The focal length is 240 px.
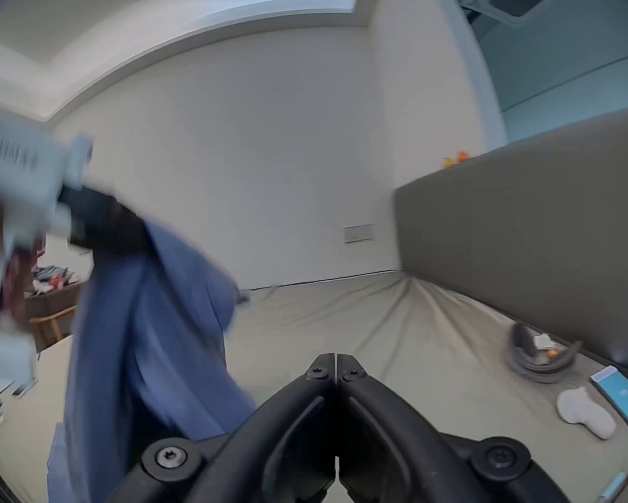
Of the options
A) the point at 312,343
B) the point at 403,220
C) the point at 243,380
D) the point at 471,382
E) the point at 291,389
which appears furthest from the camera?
the point at 403,220

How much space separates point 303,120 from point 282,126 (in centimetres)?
13.6

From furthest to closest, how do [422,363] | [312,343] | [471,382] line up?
[312,343] → [422,363] → [471,382]

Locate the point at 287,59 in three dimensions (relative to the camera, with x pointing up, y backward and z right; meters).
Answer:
(1.312, -1.307, -0.212)

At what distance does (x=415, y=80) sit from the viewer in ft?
2.978

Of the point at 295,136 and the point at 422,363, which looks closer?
the point at 422,363

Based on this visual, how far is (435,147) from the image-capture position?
0.900m

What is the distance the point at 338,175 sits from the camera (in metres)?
1.402

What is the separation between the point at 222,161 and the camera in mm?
1382

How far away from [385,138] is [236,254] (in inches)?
46.56

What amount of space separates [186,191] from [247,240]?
1.735ft

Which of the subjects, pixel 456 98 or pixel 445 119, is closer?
pixel 456 98

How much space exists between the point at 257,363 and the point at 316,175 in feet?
3.669

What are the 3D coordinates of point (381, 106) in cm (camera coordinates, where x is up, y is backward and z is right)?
(95.5, -134.9, 42.1)

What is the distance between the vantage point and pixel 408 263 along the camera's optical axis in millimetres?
1287

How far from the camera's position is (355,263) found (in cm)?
145.7

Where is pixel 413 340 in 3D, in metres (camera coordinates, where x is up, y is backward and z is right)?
(-0.238, -0.571, 0.262)

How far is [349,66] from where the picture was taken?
4.310ft

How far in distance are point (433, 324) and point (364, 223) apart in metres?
0.893

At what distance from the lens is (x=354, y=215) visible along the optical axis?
4.683 ft

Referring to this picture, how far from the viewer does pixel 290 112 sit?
4.447ft

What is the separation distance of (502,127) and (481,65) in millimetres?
268

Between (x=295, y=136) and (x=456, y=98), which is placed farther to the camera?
(x=295, y=136)
